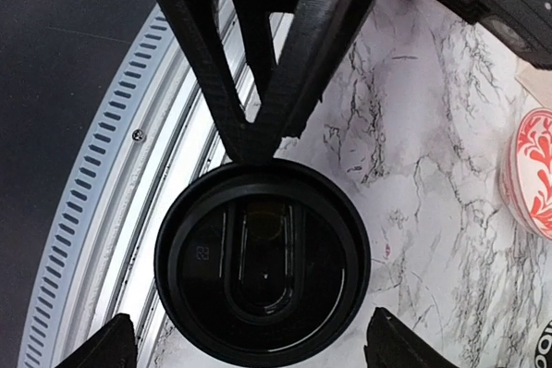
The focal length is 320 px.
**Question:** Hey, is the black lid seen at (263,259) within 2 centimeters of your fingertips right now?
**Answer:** No

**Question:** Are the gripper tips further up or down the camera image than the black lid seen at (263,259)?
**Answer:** Down

